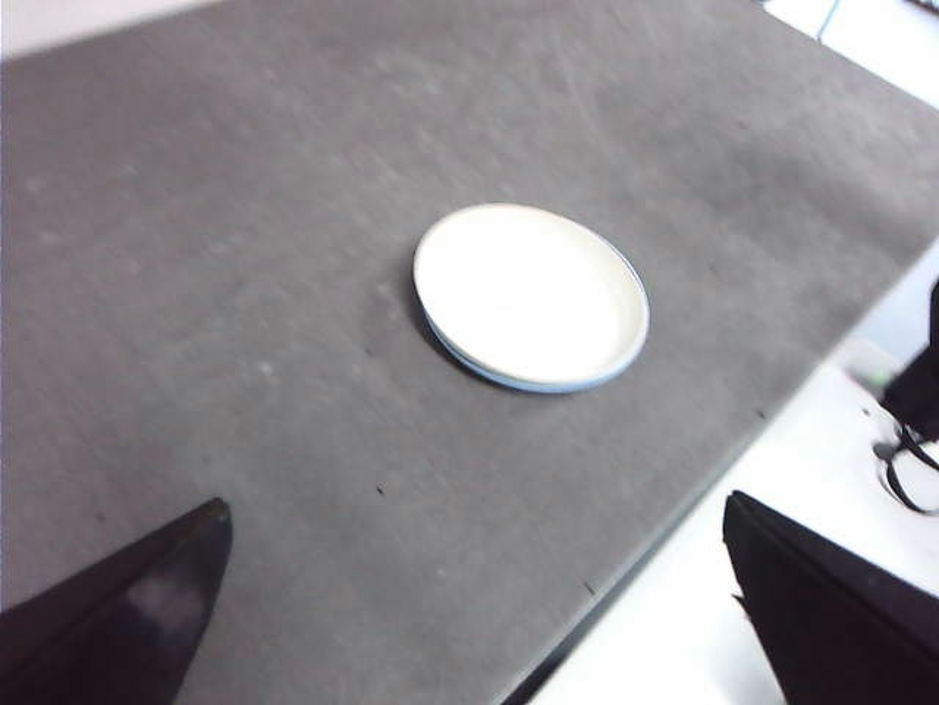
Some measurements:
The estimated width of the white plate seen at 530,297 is 8.1 inches.
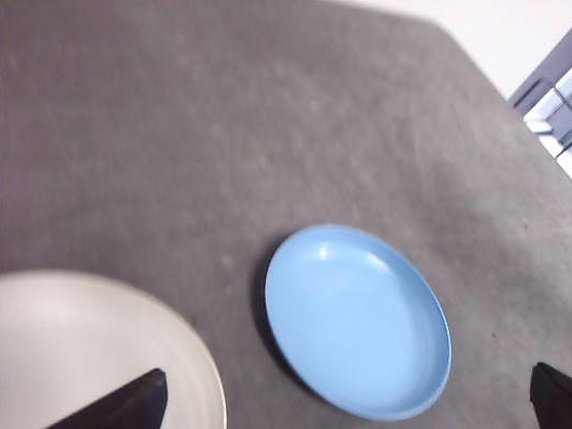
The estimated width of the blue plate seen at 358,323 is 7.7 inches.
